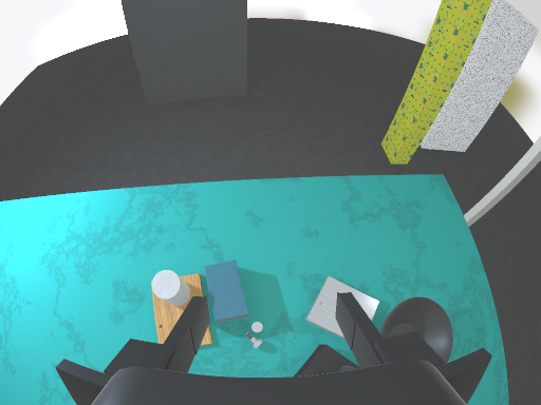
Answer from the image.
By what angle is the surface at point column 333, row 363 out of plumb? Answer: 90 degrees
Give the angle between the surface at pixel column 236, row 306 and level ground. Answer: 0 degrees
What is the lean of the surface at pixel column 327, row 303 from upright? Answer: 89 degrees
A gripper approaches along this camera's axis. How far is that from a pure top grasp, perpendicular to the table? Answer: 33 degrees
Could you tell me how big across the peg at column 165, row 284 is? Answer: 51 millimeters
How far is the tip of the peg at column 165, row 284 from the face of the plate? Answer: 69 millimeters
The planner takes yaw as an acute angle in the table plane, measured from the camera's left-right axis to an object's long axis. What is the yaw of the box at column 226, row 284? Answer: 75 degrees
